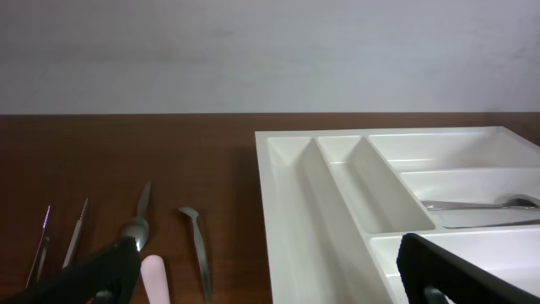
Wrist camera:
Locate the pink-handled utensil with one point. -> (x=153, y=279)
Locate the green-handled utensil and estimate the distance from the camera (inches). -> can't see any green-handled utensil
